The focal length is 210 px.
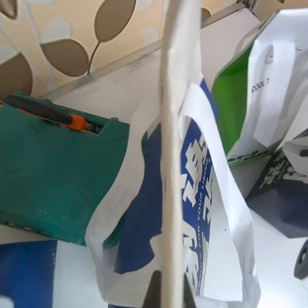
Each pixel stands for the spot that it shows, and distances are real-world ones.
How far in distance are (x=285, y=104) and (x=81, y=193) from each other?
299 mm

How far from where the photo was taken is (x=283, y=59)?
0.698ft

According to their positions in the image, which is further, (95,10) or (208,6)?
(208,6)

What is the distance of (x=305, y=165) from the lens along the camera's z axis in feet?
0.856

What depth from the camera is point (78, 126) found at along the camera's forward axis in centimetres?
34.8

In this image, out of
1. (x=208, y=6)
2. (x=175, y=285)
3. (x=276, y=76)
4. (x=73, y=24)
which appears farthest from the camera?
(x=208, y=6)

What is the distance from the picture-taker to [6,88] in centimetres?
40.3

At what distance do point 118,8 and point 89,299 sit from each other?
47.4 centimetres

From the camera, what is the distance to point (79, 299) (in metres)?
0.308

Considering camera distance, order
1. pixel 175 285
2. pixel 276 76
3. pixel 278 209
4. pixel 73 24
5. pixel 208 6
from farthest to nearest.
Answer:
pixel 208 6 → pixel 73 24 → pixel 278 209 → pixel 276 76 → pixel 175 285

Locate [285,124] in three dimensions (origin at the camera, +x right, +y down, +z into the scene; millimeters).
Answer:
(184, -38, 280)

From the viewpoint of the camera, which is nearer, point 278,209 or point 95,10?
point 278,209

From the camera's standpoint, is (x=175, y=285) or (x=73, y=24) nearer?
(x=175, y=285)

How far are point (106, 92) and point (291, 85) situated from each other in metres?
0.329

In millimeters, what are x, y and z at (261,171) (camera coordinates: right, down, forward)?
(214, 33, 399)

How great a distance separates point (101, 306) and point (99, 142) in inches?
9.02

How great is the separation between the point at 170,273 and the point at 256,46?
21.4 centimetres

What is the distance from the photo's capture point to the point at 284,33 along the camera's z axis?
19.4 centimetres

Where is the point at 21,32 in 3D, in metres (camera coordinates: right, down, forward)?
(-0.207, -0.178, 0.355)

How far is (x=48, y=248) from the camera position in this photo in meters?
0.292

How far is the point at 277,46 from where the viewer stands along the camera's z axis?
206 mm

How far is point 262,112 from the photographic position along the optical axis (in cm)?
24.8

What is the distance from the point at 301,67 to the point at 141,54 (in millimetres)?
363
